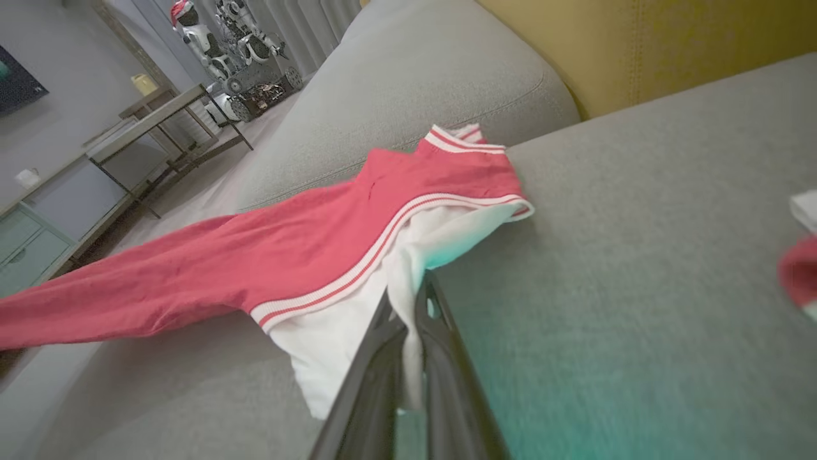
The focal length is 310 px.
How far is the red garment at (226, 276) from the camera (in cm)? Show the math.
Actual span ≈ 29.5 cm
Edges: (64, 342), (510, 163)
Apparent span = √((510 - 64)² + (342 - 163)²) = 481 px
Depth = focal length · actual span / apparent span = 310 · 29.5 / 481 = 19.0 cm
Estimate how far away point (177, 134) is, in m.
2.609
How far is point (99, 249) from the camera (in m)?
2.034
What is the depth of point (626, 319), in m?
0.116
